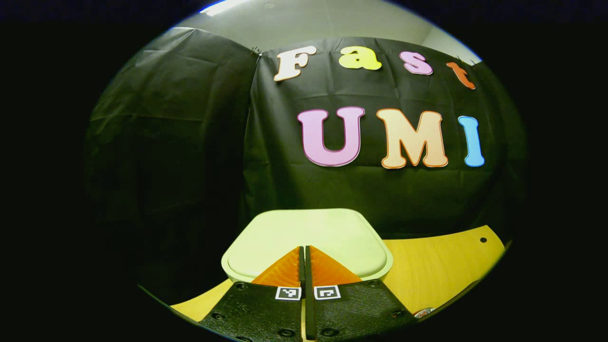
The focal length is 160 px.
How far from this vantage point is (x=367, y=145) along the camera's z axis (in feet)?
1.942

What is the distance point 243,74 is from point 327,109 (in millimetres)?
583

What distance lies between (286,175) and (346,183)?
0.308 m

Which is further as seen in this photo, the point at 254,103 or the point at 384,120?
the point at 254,103

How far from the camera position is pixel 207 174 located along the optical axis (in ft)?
1.892

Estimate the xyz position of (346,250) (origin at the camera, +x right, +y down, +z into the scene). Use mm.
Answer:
(48, 100, 145)

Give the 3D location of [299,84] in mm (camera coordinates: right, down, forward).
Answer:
(-22, -527, 666)

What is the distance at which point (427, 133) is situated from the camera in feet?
1.555

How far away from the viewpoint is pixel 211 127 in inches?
22.11

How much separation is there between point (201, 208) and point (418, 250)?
35.33 inches

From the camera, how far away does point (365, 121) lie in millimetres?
578

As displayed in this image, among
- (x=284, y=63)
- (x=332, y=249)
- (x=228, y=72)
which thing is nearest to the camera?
(x=332, y=249)

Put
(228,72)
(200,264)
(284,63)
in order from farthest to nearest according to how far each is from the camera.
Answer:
1. (284,63)
2. (228,72)
3. (200,264)

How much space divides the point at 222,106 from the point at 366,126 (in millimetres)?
685

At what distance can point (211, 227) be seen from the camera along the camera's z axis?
590 mm

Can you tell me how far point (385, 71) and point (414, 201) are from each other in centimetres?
73.9

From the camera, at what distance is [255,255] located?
0.447 feet

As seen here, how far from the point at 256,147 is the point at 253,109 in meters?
0.266

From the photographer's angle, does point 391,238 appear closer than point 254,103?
Yes

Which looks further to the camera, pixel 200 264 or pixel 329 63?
pixel 329 63

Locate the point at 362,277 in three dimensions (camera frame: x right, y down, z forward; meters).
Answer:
(0.056, 0.114, 0.102)

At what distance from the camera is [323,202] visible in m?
0.716

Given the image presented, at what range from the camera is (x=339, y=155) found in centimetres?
64.2
